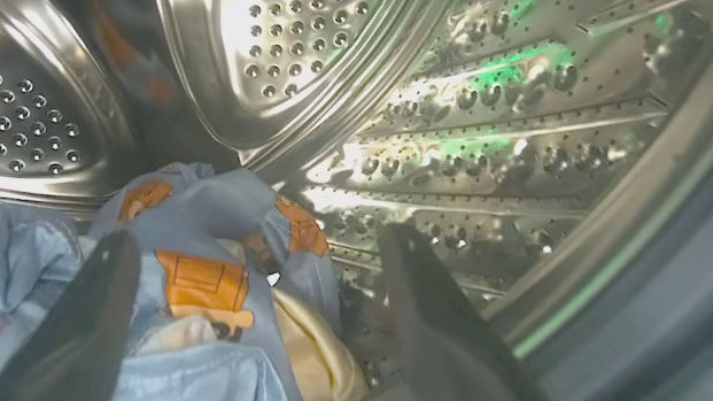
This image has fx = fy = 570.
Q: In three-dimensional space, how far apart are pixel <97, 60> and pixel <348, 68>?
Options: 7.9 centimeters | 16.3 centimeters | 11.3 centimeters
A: 16.3 centimeters
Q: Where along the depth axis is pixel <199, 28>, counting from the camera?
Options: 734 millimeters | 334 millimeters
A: 334 millimeters
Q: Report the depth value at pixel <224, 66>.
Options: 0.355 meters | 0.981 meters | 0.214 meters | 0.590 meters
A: 0.355 meters
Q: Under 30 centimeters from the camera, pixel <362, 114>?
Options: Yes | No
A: No
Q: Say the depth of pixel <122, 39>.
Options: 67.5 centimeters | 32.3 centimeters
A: 32.3 centimeters
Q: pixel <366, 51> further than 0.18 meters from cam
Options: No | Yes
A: Yes
